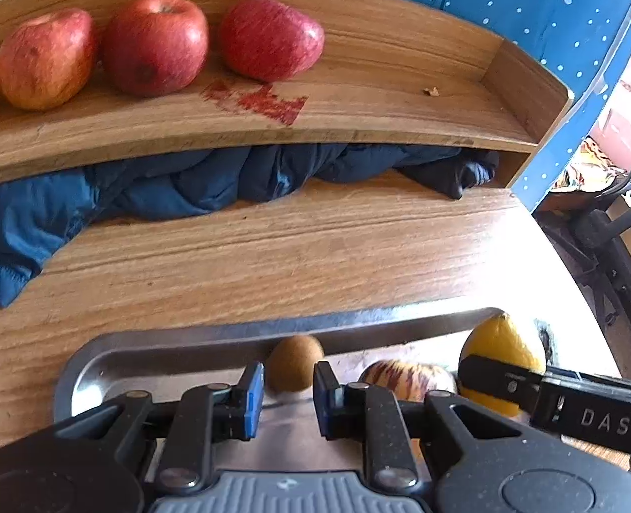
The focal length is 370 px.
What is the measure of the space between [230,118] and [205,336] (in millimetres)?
126

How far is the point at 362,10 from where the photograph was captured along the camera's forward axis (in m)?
0.262

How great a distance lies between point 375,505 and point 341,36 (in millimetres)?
323

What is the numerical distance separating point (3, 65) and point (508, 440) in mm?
273

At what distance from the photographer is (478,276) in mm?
284

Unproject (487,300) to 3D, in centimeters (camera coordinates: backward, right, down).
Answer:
(-25.2, 12.7, 3.0)

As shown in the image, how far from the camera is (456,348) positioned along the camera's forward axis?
23.6 cm

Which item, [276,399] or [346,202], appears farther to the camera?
[346,202]

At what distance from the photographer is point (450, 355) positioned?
0.758 feet

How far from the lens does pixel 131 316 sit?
0.190 m

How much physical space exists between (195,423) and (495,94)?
0.434 m

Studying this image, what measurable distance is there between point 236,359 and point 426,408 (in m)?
0.119

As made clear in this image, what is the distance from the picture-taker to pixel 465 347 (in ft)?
0.653

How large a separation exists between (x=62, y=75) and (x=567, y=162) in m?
0.597

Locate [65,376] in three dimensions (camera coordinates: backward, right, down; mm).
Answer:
(-145, -122, 57)

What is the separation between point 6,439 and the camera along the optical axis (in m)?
0.125

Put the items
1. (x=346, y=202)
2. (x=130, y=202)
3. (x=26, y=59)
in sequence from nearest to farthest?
(x=26, y=59) → (x=130, y=202) → (x=346, y=202)

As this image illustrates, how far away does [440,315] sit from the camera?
23.2 centimetres

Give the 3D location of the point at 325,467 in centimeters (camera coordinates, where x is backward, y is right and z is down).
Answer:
(-17.1, 0.7, 10.9)

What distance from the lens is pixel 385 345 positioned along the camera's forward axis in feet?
0.727

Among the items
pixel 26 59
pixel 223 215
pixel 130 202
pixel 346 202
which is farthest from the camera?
pixel 346 202

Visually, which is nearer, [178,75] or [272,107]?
[178,75]

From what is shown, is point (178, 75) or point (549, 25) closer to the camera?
point (178, 75)
